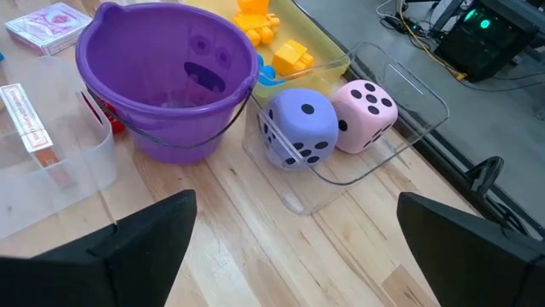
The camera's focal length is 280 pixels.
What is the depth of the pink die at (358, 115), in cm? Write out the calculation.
Actual span ≈ 9.1 cm
Endpoints: (336, 89), (377, 138)
Apparent span = √((377 − 336)² + (138 − 89)²) = 64 px
Distance = focal length × actual span / apparent span = 280 × 9.1 / 64 = 39.8 cm
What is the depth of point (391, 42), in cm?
250.0
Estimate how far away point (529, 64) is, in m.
2.87
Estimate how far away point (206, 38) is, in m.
0.34
